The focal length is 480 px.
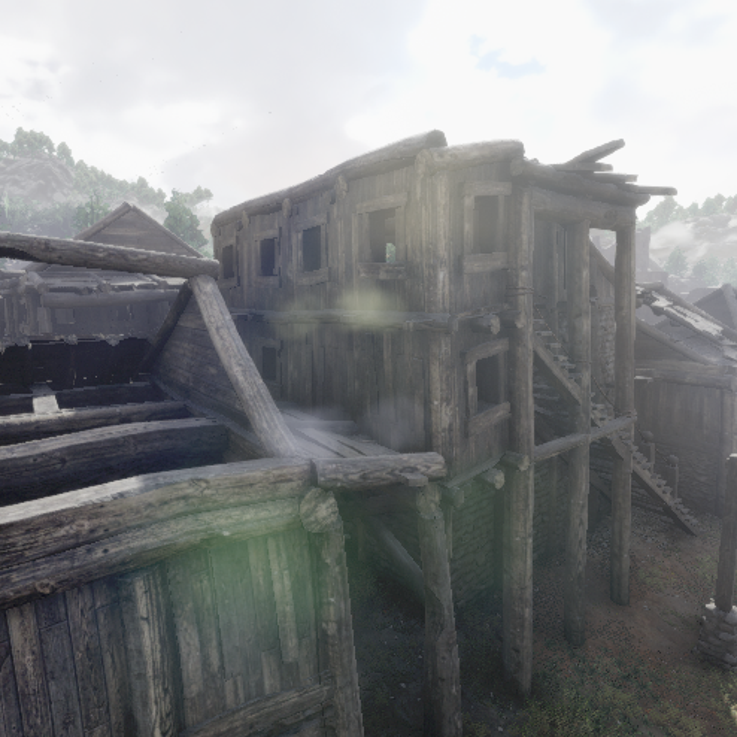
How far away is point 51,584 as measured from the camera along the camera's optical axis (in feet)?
14.2

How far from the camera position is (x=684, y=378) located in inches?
743

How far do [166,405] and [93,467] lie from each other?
2.69 meters

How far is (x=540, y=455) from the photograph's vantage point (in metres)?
9.92

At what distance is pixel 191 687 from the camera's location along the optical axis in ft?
17.2

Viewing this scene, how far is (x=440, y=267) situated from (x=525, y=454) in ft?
13.7

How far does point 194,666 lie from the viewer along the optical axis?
207 inches

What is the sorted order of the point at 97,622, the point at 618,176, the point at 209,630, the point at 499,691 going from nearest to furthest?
the point at 97,622 < the point at 209,630 < the point at 618,176 < the point at 499,691

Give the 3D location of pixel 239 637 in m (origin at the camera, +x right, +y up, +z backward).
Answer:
(-1.56, -3.20, -5.64)

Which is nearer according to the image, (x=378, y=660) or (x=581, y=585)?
(x=378, y=660)

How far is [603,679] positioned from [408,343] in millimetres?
8578

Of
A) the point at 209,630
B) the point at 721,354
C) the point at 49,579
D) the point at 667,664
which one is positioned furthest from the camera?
the point at 721,354

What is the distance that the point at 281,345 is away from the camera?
38.7ft

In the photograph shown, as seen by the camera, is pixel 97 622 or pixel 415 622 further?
pixel 415 622

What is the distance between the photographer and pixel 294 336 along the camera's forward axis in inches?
445

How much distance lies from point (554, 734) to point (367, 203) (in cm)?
1054

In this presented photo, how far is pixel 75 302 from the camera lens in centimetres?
1781

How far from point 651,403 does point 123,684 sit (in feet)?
67.1

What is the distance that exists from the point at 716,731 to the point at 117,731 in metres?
10.8

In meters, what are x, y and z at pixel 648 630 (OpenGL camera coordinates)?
(6.91, -6.50, -12.43)

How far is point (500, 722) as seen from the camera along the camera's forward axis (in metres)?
9.50

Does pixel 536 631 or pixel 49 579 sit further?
pixel 536 631

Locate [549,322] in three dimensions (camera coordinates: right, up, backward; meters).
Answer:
(5.11, 1.32, -13.96)
